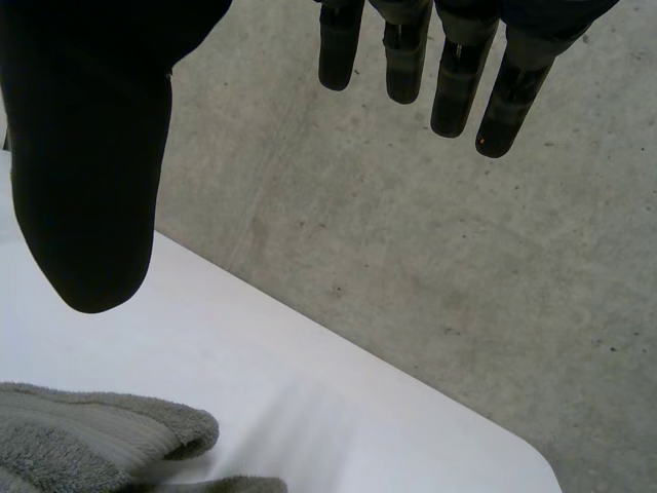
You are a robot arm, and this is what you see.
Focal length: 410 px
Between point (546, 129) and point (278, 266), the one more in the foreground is point (546, 129).
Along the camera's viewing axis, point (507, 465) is 599 mm out.
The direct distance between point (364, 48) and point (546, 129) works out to 311 mm.
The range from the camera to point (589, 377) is 649 mm.
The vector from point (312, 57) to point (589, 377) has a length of 697 mm.
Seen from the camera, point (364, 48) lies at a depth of 656 mm.
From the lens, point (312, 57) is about 679 mm away.
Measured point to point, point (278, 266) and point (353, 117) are 297 mm apart.
